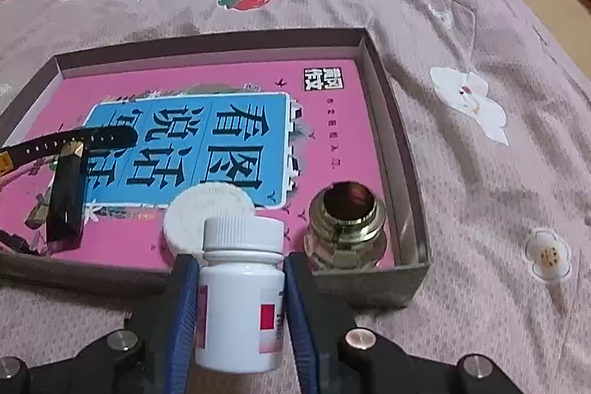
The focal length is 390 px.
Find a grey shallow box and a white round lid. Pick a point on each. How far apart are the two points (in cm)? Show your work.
Grey shallow box: at (393, 287), depth ≈ 16.0 cm
White round lid: at (202, 201), depth ≈ 20.9 cm
Gap in the image plane ≈ 9.6 cm
Depth gap = 20.9 - 16.0 = 4.9 cm
Total distance = √(gap in the image plane² + depth gap²) = √(9.6² + 4.9²) = 10.8 cm
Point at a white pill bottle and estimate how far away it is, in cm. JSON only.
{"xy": [241, 324], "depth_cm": 10.3}
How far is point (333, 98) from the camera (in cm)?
28.5
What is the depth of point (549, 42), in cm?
33.5
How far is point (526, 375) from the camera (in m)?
0.132
